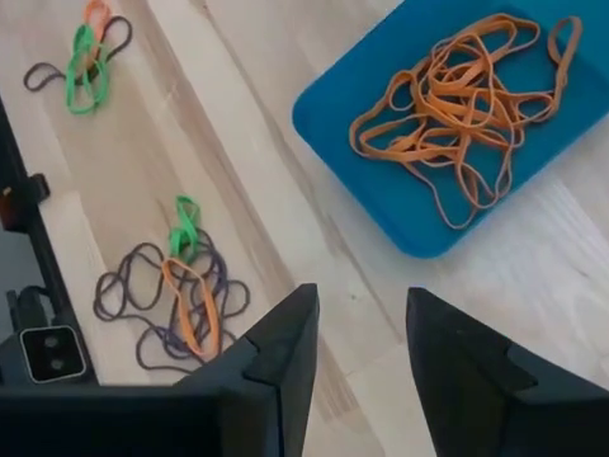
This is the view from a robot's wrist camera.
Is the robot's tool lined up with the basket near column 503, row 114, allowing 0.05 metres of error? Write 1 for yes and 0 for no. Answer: 0
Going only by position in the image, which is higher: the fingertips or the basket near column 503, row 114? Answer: the basket near column 503, row 114
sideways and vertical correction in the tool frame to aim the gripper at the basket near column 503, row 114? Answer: 0.100 metres to the right; 0.033 metres up
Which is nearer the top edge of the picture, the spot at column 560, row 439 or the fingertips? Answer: the fingertips
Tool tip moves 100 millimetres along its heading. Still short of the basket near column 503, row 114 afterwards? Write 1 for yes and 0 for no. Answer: 1
